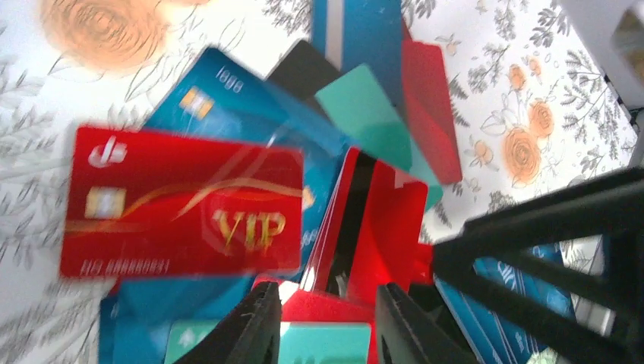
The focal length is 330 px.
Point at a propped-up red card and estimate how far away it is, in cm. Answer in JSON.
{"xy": [184, 208], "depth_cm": 12.7}
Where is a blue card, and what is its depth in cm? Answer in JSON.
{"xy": [222, 105], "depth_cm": 14.0}
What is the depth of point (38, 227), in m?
0.111
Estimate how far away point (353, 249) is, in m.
0.156
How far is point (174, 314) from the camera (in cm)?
12.1
